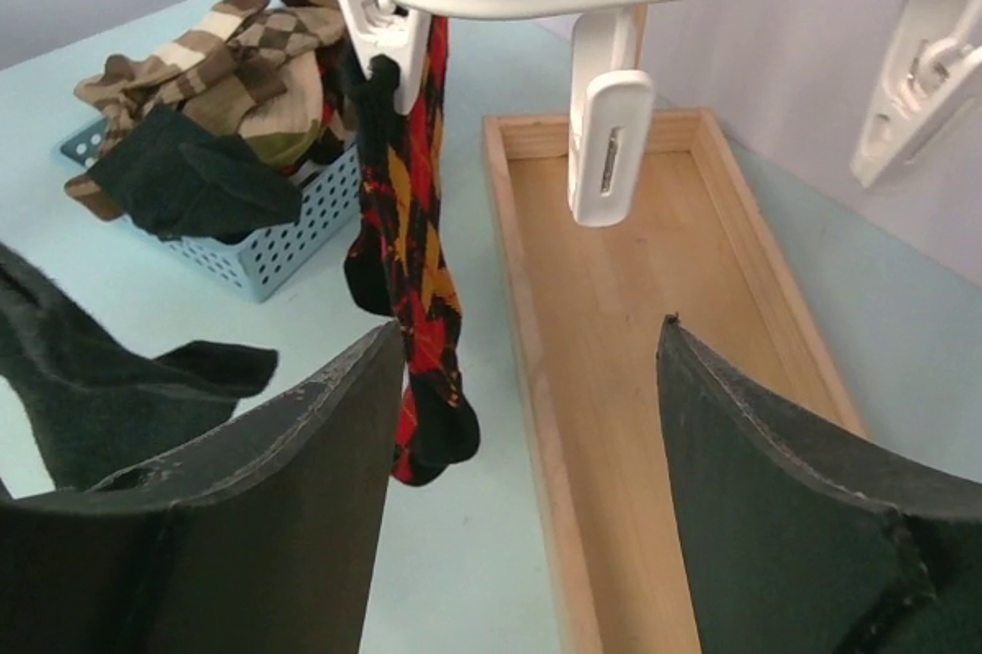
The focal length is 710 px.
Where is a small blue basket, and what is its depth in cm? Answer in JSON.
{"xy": [253, 264], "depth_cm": 56.1}
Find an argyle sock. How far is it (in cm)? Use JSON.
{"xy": [399, 138], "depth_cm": 21.3}
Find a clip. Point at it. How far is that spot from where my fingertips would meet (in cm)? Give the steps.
Where the fingertips would meet: at (529, 341), depth ≈ 14.9 cm
Clip: at (943, 76), depth ≈ 15.5 cm
Ahead = object depth − fingertip depth = 15.5 − 14.9 = 0.6 cm
Right of the fingertips ≈ 9.1 cm
Down from the fingertips ≈ -5.8 cm
Total distance = √(ahead² + right² + down²) = √(0.6² + 9.1² + (-5.8)²) = 10.8 cm
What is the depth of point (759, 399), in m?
0.102
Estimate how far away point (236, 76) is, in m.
0.560
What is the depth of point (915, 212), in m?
0.678
